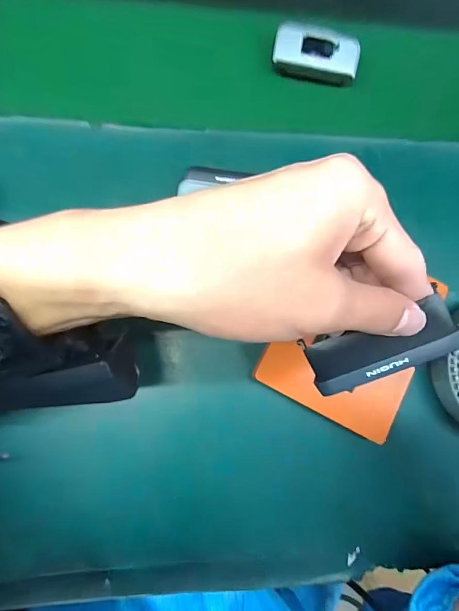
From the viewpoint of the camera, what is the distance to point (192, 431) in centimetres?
27.3

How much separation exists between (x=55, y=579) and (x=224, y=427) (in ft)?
0.52

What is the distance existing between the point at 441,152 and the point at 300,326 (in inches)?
11.23

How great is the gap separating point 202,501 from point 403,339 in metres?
0.20

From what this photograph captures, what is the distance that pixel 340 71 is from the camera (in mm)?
304

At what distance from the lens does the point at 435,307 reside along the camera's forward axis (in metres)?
0.15

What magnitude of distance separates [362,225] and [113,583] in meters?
0.29

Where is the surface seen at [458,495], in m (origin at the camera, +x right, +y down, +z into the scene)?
(0.189, 0.157, 0.282)

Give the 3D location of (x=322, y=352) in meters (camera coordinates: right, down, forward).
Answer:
(0.046, 0.023, 0.171)

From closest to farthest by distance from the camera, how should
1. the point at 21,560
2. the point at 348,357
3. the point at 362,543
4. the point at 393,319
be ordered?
the point at 393,319 < the point at 348,357 < the point at 21,560 < the point at 362,543

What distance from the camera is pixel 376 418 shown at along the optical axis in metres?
0.26

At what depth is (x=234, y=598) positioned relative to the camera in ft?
0.90

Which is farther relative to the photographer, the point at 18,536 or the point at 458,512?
the point at 458,512

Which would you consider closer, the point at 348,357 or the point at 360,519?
the point at 348,357

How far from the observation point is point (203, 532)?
0.25 m

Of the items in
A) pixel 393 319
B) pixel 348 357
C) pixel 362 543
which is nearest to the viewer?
pixel 393 319

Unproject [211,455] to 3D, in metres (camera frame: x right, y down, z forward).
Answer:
(-0.014, 0.118, 0.269)

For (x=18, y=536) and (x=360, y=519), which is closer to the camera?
(x=18, y=536)

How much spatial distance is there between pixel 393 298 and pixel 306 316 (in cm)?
5.2

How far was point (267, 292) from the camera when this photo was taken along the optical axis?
110 millimetres

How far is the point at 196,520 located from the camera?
0.26 metres

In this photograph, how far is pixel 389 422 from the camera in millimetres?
260

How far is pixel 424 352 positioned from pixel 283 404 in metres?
0.13
